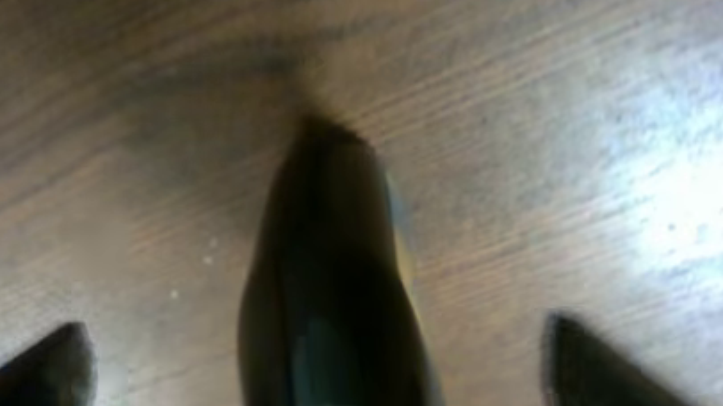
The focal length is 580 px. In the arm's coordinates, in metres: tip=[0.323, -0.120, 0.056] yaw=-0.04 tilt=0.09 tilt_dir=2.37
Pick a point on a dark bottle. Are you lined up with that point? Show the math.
Dark bottle: pixel (344, 405)
Going straight down, the gripper lands at: (292, 354)
Error right in the picture ≈ 0.008 m
Error up in the picture ≈ 0.004 m
Picture right, in the arm's axes = (cos(yaw), sin(yaw)) = (cos(-0.04), sin(-0.04)) = (0.999, -0.040)
Picture up, in the arm's axes = (-sin(yaw), cos(yaw)) = (0.040, 0.999)
Move = error right × picture right + error up × picture up = 0.008 × (0.999, -0.040) + 0.004 × (0.040, 0.999) = (0.008, 0.004) m
New position = tip + move = (0.323, -0.120) + (0.008, 0.004) = (0.331, -0.116) m
Distance to move = √(0.008² + 0.004²) = 0.009 m
Lined up (within 0.02 m)? 0.009 < 0.02, so yes
